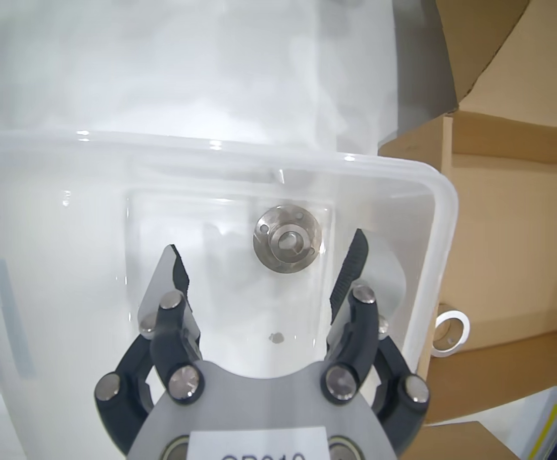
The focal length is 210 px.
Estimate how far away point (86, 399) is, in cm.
19.6
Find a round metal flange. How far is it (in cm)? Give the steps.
Pixel: (287, 234)
Endpoints: (253, 239), (321, 239)
Size in the image = 321 − 253 = 68 px
True size ≈ 6.0 cm
Depth = focal length × true size ÷ size in the image = 210 × 6.0 ÷ 68 = 18.5 cm
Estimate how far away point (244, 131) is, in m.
0.169
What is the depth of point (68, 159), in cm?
16.3
